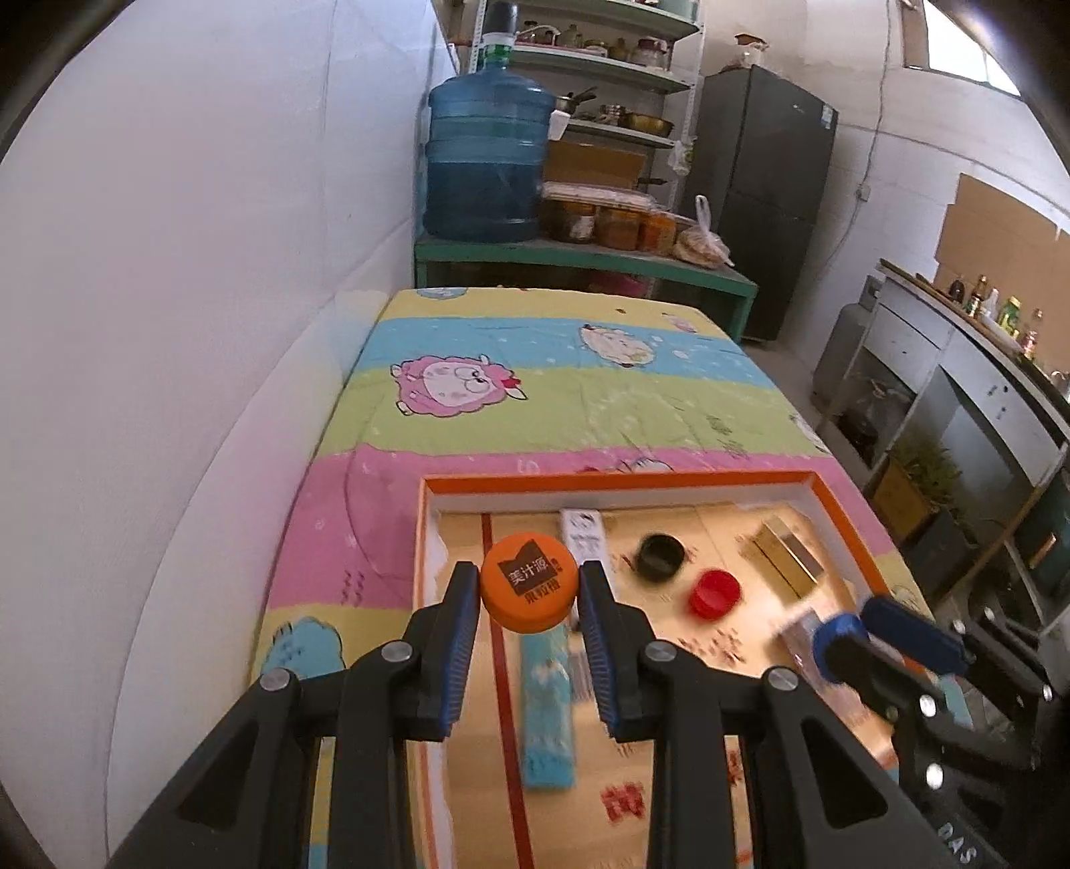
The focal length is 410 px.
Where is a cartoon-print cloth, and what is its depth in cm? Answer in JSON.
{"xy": [462, 382], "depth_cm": 37.0}
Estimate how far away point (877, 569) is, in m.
0.206
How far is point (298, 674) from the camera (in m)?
0.164
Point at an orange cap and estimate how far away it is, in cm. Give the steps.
Pixel: (529, 577)
Opposite edges: (528, 533), (528, 633)
Size in pixels = 633 − 533 = 100 px
Real size ≈ 3.1 cm
Depth = focal length × real size / size in pixels = 410 × 3.1 / 100 = 12.7 cm
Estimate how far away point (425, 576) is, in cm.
20.3
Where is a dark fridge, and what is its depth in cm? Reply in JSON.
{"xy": [763, 149], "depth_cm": 119.2}
